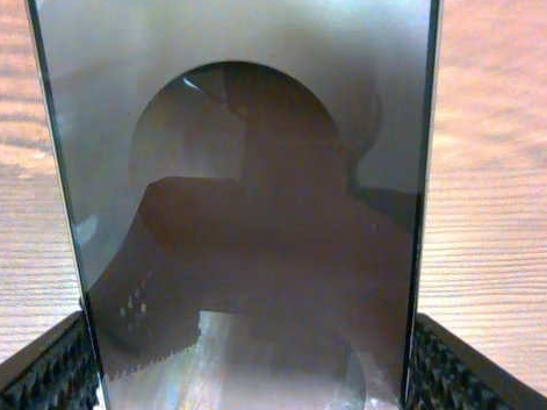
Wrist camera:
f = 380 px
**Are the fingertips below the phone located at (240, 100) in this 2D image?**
yes

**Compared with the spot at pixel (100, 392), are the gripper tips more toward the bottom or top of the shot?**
top

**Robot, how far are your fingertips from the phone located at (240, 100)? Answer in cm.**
5.8cm

